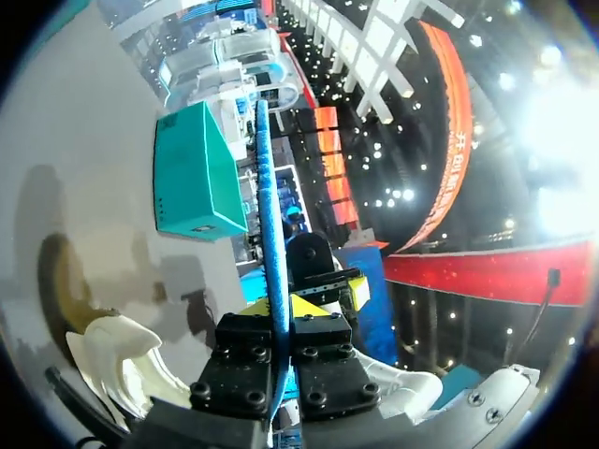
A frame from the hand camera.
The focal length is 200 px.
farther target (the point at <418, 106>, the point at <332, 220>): the point at <332, 220>
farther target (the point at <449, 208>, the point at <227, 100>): the point at <227, 100>
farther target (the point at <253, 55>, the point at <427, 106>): the point at <253, 55>
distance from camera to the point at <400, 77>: 3.40 meters
